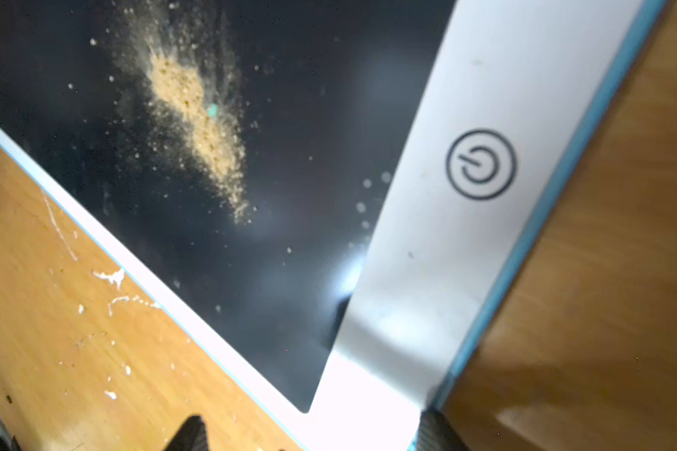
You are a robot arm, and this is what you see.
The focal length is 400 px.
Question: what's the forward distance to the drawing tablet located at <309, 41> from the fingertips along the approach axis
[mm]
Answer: 40

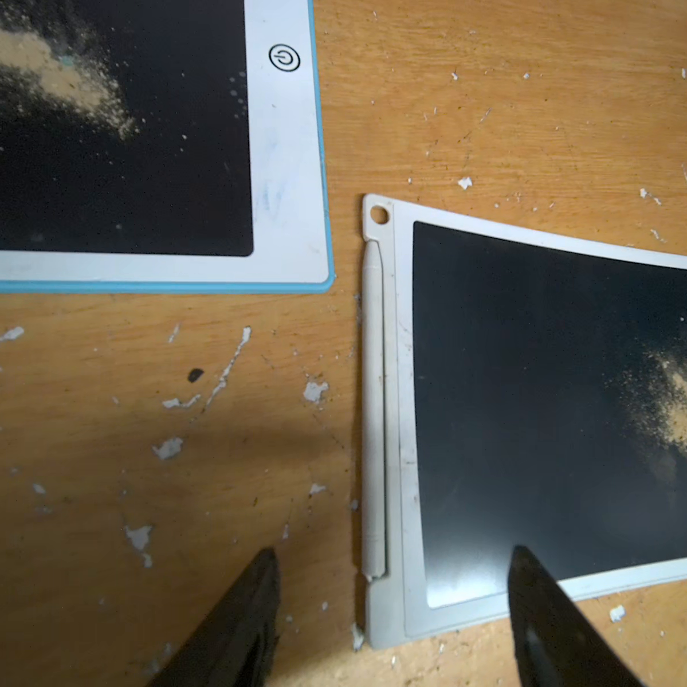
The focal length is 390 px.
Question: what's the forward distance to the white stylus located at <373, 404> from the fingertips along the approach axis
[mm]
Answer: 58

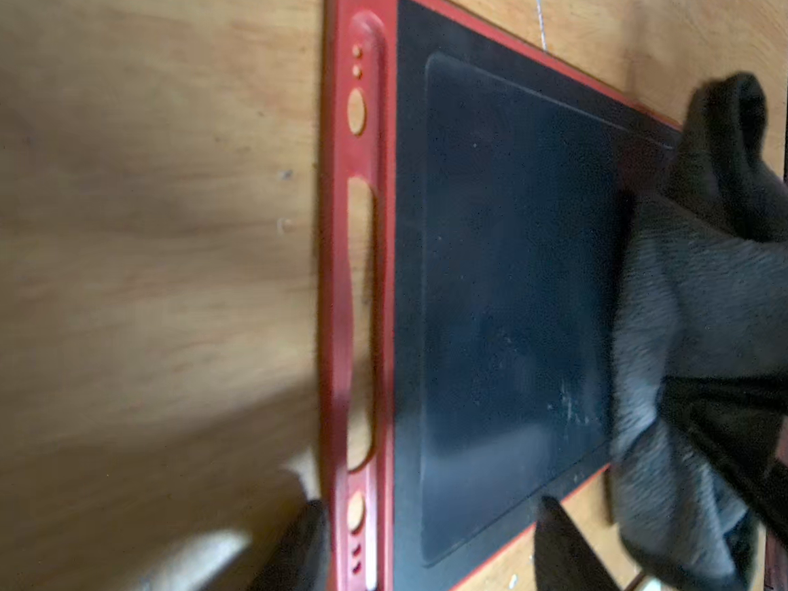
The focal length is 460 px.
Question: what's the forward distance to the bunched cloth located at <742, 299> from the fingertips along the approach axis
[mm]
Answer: 68

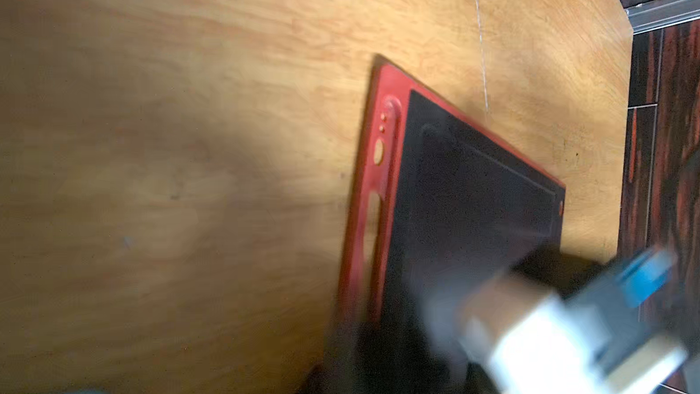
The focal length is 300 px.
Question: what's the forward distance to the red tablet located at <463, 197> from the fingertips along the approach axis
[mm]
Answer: 68

